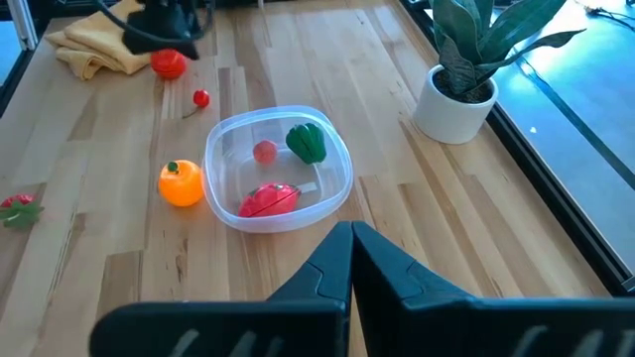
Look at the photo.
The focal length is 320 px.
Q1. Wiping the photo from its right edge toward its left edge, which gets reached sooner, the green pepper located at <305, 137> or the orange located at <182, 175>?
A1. the green pepper

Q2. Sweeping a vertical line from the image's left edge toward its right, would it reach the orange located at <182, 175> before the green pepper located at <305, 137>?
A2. yes

